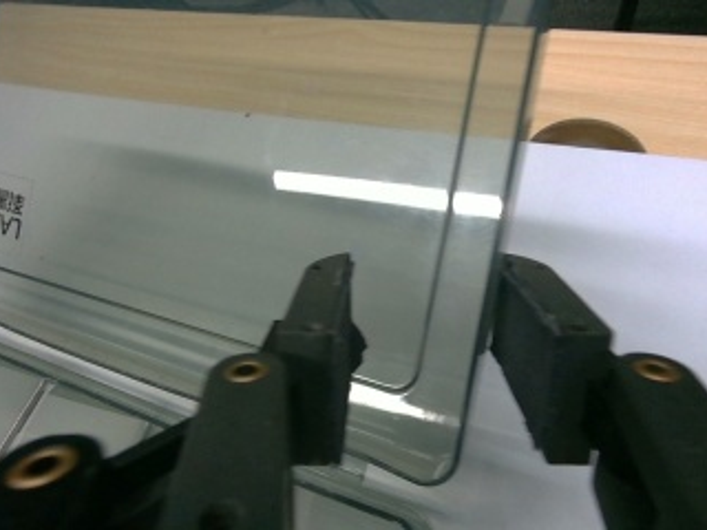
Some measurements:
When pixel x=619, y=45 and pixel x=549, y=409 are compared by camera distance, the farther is pixel x=619, y=45.
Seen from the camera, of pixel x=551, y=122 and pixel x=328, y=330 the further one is pixel x=551, y=122.
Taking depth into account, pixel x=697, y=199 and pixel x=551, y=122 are 3.1 inches apart.
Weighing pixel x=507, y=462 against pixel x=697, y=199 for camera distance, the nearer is pixel x=507, y=462.
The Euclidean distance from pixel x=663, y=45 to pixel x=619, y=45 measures 0.8 inches.
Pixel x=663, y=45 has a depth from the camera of 8.5 inches.
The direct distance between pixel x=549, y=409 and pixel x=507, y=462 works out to 2.5 inches.
